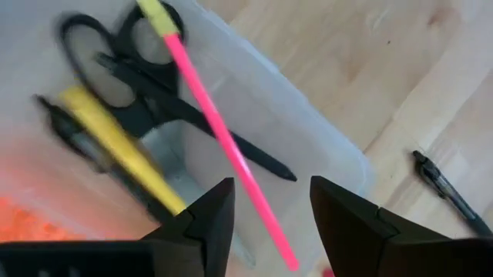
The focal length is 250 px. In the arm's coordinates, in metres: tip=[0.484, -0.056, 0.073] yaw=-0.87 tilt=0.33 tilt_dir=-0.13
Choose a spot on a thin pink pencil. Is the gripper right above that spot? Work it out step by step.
Thin pink pencil: at (172, 39)
Spot straight below the gripper: (241, 158)
Gap right in the picture ≈ -0.041 m
Gap up in the picture ≈ 0.070 m
Picture right, in the arm's axes = (cos(yaw), sin(yaw)) = (cos(-0.87), sin(-0.87)) = (0.645, -0.764)
Picture up, in the arm's axes = (-sin(yaw), cos(yaw)) = (0.764, 0.645)
Move = gap right × picture right + gap up × picture up = -0.041 × (0.645, -0.764) + 0.070 × (0.764, 0.645) = (0.027, 0.076) m
New position = tip + move = (0.484, -0.056) + (0.027, 0.076) = (0.511, 0.020) m
Distance to move = √(0.027² + 0.076²) = 0.081 m
Lined up (within 0.02 m)? 0.081 ≥ 0.02, so no
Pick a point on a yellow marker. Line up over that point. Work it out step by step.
Yellow marker: at (88, 111)
Spot straight below the gripper: (241, 158)
Gap right in the picture ≈ -0.089 m
Gap up in the picture ≈ 0.032 m
Picture right, in the arm's axes = (cos(yaw), sin(yaw)) = (cos(-0.87), sin(-0.87)) = (0.645, -0.764)
Picture up, in the arm's axes = (-sin(yaw), cos(yaw)) = (0.764, 0.645)
Move = gap right × picture right + gap up × picture up = -0.089 × (0.645, -0.764) + 0.032 × (0.764, 0.645) = (-0.033, 0.089) m
New position = tip + move = (0.484, -0.056) + (-0.033, 0.089) = (0.451, 0.033) m
Distance to move = √((-0.033)² + 0.089²) = 0.095 m
Lined up to begin with (within 0.02 m)? 0.095 ≥ 0.02, so no
